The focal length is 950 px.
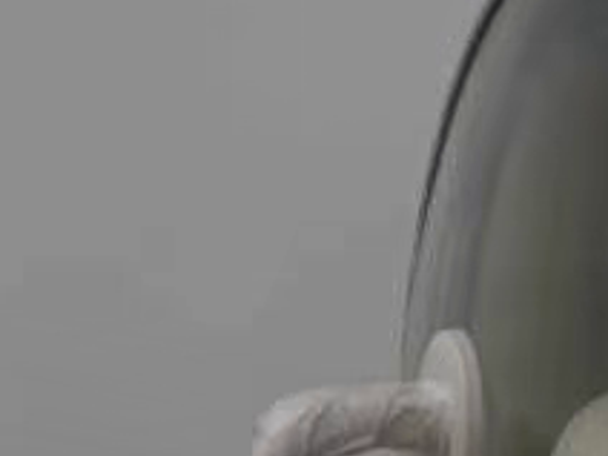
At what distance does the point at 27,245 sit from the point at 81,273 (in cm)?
3.3

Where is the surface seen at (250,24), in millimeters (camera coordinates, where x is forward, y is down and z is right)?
(516, -108, -30)

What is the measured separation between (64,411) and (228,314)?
10.5 cm

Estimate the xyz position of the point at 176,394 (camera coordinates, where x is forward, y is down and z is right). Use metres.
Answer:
(0.513, 0.092, -0.071)

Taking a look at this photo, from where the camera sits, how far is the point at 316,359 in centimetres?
52.5

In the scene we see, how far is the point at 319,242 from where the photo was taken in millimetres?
523

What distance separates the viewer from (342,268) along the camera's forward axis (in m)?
0.526

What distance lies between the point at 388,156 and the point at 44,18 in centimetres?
19.9

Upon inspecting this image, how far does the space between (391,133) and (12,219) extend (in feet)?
0.692

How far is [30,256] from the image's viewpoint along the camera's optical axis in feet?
1.640

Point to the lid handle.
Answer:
[339, 434]

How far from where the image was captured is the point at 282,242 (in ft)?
1.707

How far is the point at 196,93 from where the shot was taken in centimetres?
51.2

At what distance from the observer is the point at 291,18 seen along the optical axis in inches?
20.42

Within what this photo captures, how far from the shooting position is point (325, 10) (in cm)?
52.1
